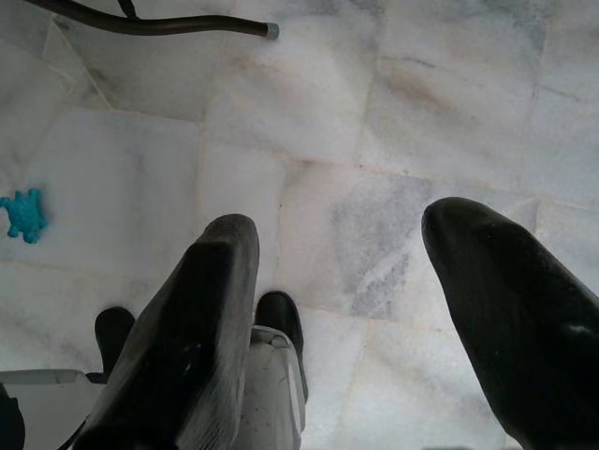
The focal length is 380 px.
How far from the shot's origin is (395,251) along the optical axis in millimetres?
641

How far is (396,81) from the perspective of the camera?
668mm

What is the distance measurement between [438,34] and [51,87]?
0.702 meters

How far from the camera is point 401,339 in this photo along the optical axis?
0.631 meters

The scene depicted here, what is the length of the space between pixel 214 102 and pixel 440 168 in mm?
411

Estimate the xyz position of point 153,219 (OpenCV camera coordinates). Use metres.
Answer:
(-0.254, -0.001, 0.654)

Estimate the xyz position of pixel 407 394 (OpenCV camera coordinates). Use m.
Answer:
(0.178, 0.288, 0.626)

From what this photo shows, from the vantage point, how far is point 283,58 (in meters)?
0.674

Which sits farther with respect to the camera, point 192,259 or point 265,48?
point 265,48

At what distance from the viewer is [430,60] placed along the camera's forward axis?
67.0cm

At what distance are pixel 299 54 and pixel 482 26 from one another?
0.329 metres

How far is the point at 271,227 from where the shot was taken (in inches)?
25.60

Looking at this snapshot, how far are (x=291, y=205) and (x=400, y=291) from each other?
0.764ft

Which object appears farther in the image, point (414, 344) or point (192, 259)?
point (414, 344)

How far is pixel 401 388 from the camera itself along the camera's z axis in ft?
2.057

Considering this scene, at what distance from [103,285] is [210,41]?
1.533 feet

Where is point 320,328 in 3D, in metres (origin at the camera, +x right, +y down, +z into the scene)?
(0.034, 0.182, 0.637)

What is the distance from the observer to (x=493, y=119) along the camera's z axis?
0.662 m

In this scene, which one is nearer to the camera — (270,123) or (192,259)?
(192,259)

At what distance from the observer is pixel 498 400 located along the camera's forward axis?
0.230 feet

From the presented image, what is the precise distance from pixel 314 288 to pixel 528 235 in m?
0.580
